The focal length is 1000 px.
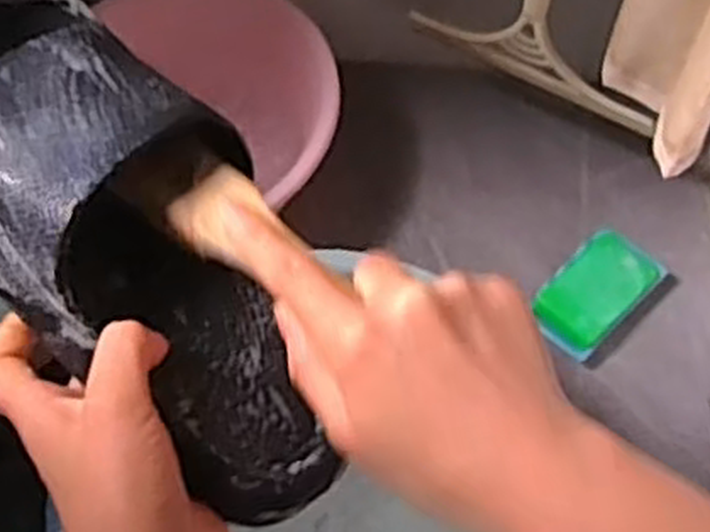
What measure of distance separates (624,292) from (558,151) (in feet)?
0.621

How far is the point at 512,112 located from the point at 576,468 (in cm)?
76.0

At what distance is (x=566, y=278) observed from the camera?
0.926 meters

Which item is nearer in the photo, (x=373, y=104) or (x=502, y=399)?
(x=502, y=399)

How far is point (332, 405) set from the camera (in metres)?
0.373

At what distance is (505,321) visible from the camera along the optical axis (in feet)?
1.210

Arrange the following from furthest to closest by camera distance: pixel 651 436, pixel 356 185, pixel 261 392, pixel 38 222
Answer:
pixel 356 185
pixel 651 436
pixel 261 392
pixel 38 222

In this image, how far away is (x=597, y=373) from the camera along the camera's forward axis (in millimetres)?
926

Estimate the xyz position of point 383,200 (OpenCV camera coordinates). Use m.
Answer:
(0.029, -0.066, 1.007)

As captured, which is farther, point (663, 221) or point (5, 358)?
point (663, 221)

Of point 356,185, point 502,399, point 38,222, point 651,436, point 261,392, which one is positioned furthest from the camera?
point 356,185

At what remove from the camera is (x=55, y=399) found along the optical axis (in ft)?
1.269

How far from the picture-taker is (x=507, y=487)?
345 millimetres

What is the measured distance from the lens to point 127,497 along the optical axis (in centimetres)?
34.9

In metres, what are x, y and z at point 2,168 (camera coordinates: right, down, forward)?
(-0.141, -0.039, 0.392)

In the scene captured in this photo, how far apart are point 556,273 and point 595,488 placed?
0.631 m

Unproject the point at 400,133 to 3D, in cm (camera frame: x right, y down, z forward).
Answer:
(4.7, -13.8, 104.1)

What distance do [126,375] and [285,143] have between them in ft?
2.048

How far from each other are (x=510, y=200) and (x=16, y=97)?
0.670 meters

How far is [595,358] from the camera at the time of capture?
0.927 metres

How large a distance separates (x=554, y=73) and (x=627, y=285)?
0.200 metres

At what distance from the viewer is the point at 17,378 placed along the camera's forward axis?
40.1 cm

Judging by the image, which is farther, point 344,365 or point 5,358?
point 5,358
